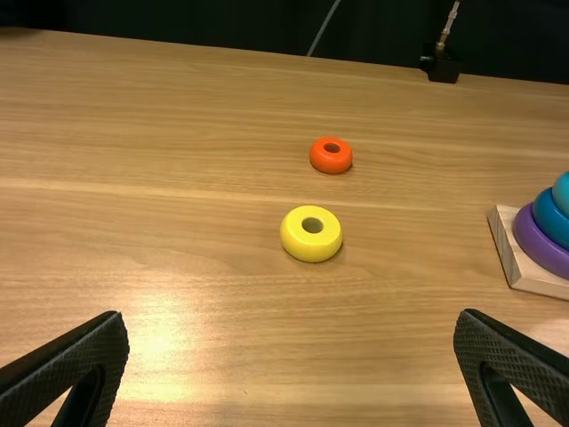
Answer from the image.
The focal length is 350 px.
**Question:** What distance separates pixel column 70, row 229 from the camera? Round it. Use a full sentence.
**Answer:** Measured from the camera, pixel column 70, row 229 is 0.26 m away.

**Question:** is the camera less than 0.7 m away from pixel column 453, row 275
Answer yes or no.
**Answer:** yes

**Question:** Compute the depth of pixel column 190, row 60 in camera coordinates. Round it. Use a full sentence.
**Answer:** The z-distance from the camera to pixel column 190, row 60 is 0.51 m.

